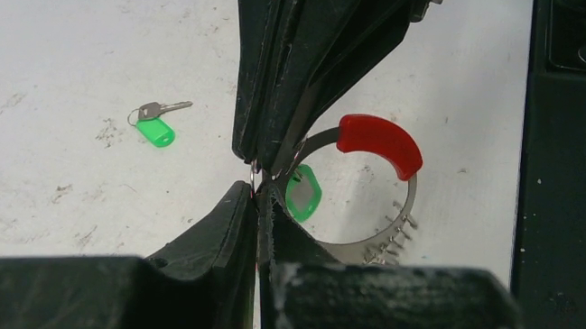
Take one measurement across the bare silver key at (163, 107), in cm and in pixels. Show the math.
Physical size ~ 5.2 cm
Opposite edges: (138, 114), (189, 101)
Size in pixels = sqrt((189 - 138)**2 + (114 - 101)**2) = 53 px
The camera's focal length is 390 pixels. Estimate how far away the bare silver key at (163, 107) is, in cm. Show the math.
Depth = focal length * physical size / size in pixels = 390 * 5.2 / 53 = 38.3 cm
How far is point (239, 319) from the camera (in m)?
0.091
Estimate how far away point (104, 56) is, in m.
0.453
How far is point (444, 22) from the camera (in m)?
0.397
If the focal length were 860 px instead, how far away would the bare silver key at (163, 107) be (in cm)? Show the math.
Depth = focal length * physical size / size in pixels = 860 * 5.2 / 53 = 84.4 cm
